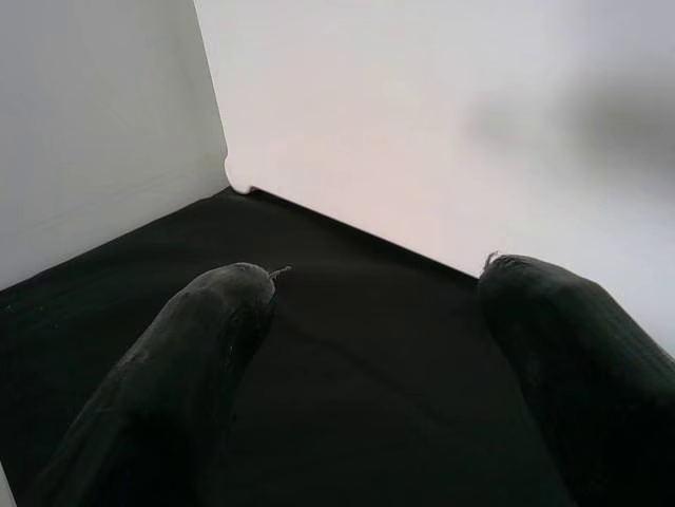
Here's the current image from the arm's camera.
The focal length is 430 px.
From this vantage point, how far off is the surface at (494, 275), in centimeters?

The depth is 9.4 cm.

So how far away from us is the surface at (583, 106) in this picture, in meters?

Depth: 0.245 m.

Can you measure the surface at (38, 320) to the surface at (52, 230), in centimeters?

Best guess: 11.7 cm.

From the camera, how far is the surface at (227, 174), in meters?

That's 0.585 m.

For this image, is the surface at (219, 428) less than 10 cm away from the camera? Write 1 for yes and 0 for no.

1

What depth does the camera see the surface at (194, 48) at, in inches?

That's 19.8 in.

